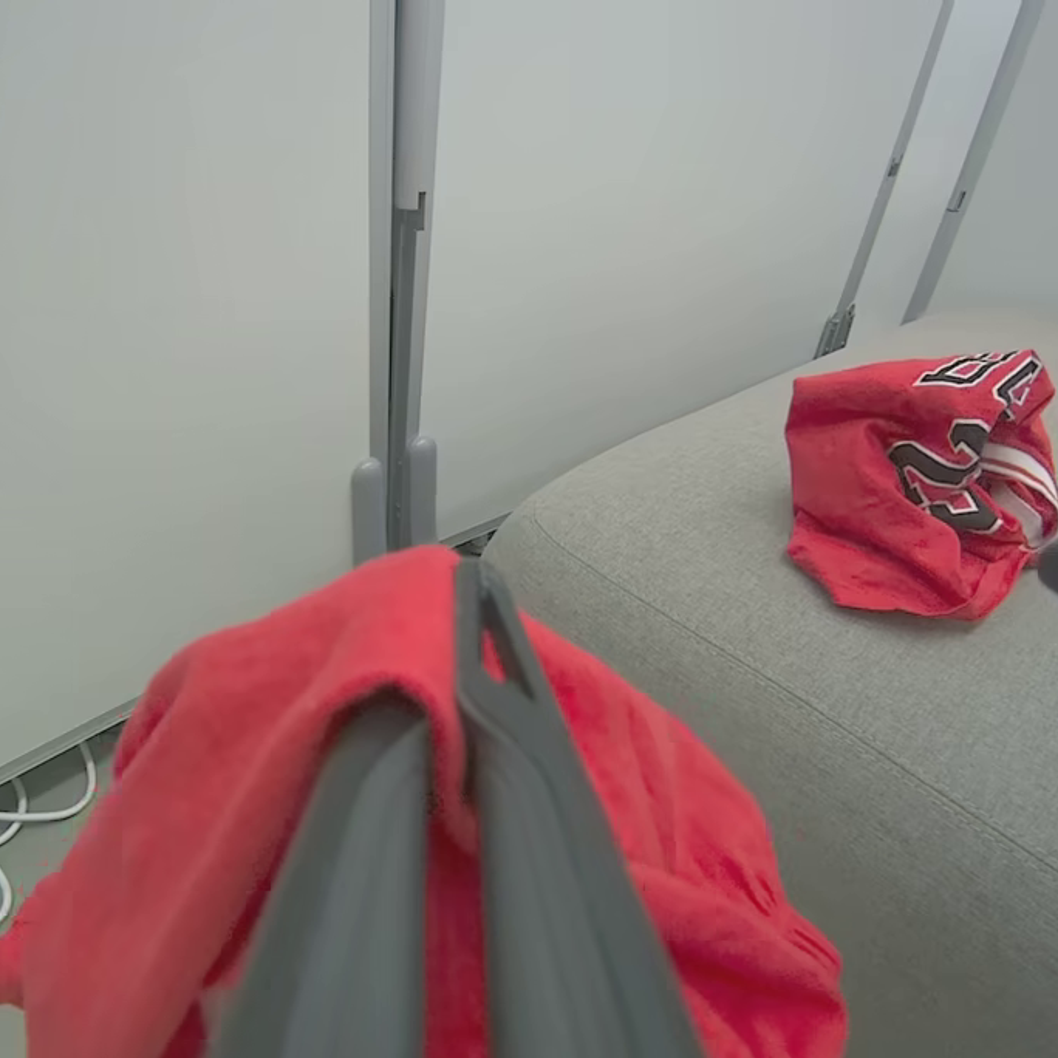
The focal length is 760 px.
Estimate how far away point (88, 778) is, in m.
0.727
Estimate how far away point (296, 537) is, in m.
0.781
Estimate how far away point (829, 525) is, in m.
0.489
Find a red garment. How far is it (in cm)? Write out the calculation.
Location: (925, 492)
Edges: (914, 361), (928, 614)
Span in the image = sqrt((928 - 914)^2 + (614 - 361)^2) = 253 px
Actual span: about 15.1 cm
Depth = focal length * actual span / span in the image = 760 * 15.1 / 253 = 45.4 cm
